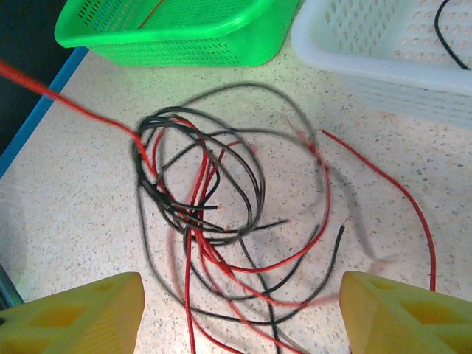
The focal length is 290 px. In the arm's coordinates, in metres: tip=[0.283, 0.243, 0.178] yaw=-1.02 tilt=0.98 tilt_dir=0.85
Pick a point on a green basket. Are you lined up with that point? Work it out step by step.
Green basket: pixel (187, 32)
Spot straight below the gripper: (325, 305)
Error right in the picture ≈ -0.080 m
Error up in the picture ≈ 0.242 m
Picture right, in the arm's axes = (cos(yaw), sin(yaw)) = (cos(-1.02), sin(-1.02)) = (0.523, -0.852)
Picture up, in the arm's axes = (-sin(yaw), cos(yaw)) = (0.852, 0.523)
Move = error right × picture right + error up × picture up = -0.080 × (0.523, -0.852) + 0.242 × (0.852, 0.523) = (0.164, 0.195) m
New position = tip + move = (0.283, 0.243) + (0.164, 0.195) = (0.447, 0.438) m
Distance to move = √(0.164² + 0.195²) = 0.255 m
Lined up (within 0.02 m)? 0.255 ≥ 0.02, so no
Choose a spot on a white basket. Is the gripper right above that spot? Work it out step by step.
White basket: pixel (380, 43)
Spot straight below the gripper: (325, 305)
Error right in the picture ≈ 0.088 m
Error up in the picture ≈ 0.227 m
Picture right, in the arm's axes = (cos(yaw), sin(yaw)) = (cos(-1.02), sin(-1.02)) = (0.523, -0.852)
Picture up, in the arm's axes = (-sin(yaw), cos(yaw)) = (0.852, 0.523)
Move = error right × picture right + error up × picture up = 0.088 × (0.523, -0.852) + 0.227 × (0.852, 0.523) = (0.239, 0.044) m
New position = tip + move = (0.283, 0.243) + (0.239, 0.044) = (0.522, 0.287) m
Distance to move = √(0.239² + 0.044²) = 0.243 m
Lined up (within 0.02 m)? 0.243 ≥ 0.02, so no
